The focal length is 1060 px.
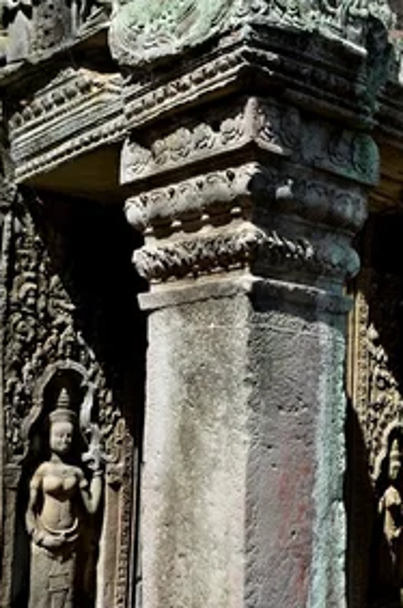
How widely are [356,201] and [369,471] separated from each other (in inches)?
114

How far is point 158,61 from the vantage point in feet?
11.9

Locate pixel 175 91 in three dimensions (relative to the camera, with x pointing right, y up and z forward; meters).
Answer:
(-0.09, 0.70, 3.60)

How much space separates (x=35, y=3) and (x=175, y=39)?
4.61 ft

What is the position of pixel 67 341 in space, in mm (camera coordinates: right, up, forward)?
(-636, -181, 5063)

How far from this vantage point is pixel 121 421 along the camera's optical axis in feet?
17.1

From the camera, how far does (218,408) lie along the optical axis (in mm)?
3468

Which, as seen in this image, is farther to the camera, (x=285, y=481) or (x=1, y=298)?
(x=1, y=298)

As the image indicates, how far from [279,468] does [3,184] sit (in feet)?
7.08

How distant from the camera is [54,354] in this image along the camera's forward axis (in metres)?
5.00

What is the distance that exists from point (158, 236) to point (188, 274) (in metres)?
0.22

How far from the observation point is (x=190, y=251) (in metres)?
3.61

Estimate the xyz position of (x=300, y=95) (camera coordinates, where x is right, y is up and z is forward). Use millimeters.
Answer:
(317, 663, 3470)

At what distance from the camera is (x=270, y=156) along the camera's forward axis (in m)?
3.41

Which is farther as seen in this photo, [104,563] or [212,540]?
[104,563]

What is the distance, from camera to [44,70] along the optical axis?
4697mm

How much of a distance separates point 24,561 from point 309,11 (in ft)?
9.12

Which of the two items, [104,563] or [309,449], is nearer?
[309,449]

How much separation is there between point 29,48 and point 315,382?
6.90 ft

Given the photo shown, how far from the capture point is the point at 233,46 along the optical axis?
3.34m

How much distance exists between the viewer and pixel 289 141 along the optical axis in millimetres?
3471
